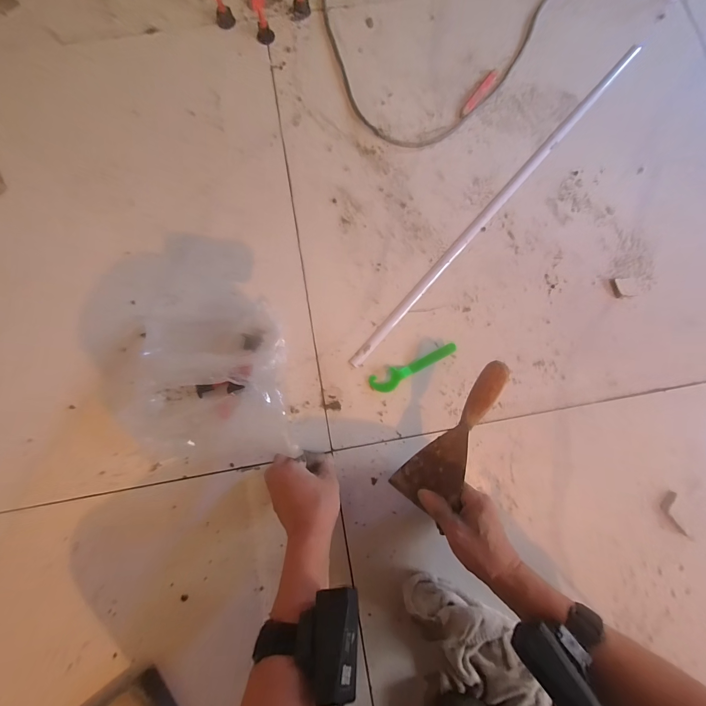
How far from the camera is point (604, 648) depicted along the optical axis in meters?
0.287

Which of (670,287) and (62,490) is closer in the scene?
(62,490)

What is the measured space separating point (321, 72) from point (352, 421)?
0.594m

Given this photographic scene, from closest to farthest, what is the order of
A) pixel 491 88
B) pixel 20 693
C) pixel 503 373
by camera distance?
pixel 503 373
pixel 20 693
pixel 491 88

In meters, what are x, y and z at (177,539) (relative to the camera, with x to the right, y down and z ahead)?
(-0.243, 0.259, 0.435)

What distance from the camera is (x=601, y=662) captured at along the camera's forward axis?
28.6 cm

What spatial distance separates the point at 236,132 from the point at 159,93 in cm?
15.6

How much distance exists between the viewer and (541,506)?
1.460 ft

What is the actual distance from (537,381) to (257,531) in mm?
463

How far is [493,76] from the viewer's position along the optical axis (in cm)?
54.7

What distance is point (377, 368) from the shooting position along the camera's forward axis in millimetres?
482

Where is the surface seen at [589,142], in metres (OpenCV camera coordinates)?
(0.393, -0.350, 0.523)

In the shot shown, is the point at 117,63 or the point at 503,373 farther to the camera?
the point at 117,63

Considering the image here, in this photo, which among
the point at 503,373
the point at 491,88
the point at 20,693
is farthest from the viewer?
the point at 491,88

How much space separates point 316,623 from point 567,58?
35.34 inches

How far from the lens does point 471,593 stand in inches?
16.54

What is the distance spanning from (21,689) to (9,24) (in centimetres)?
104.3

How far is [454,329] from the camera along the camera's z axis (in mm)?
492

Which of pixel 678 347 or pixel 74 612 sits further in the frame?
pixel 678 347

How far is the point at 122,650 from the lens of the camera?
0.407 m

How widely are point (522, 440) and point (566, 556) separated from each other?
0.163 meters

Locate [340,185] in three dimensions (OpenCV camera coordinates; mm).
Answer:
(-20, -279, 525)

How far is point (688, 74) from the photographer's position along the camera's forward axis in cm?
53.4
